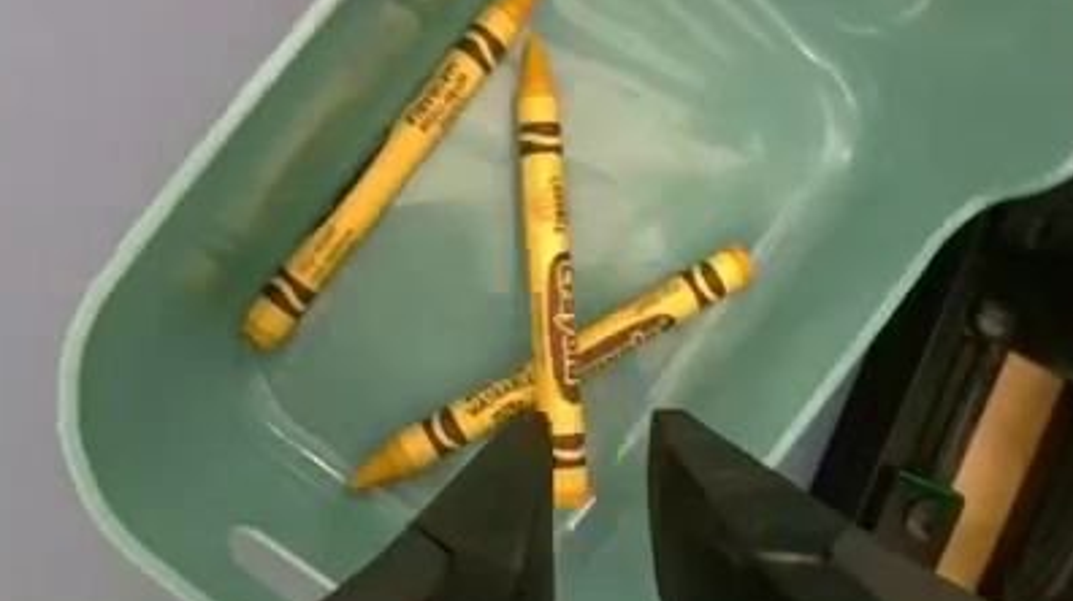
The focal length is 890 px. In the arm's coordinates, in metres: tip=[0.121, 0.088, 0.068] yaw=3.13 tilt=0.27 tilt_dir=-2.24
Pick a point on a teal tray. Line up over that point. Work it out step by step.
Teal tray: at (480, 223)
Where the gripper would land: (529, 346)
Offset right in the picture ≈ -0.008 m
Offset up in the picture ≈ 0.024 m
Picture right, in the arm's axes = (cos(yaw), sin(yaw)) = (cos(3.13), sin(3.13)) = (-1.000, 0.012)
Picture up, in the arm's axes = (-sin(yaw), cos(yaw)) = (-0.012, -1.000)
Move = offset right × picture right + offset up × picture up = -0.008 × (-1.000, 0.012) + 0.024 × (-0.012, -1.000) = (0.008, -0.024) m
Goal = tip + move = (0.121, 0.088) + (0.008, -0.024) = (0.129, 0.064) m
Distance to move = √(0.008² + (-0.024)²) = 0.025 m
Lined up to begin with (within 0.02 m)? 0.025 ≥ 0.02, so no
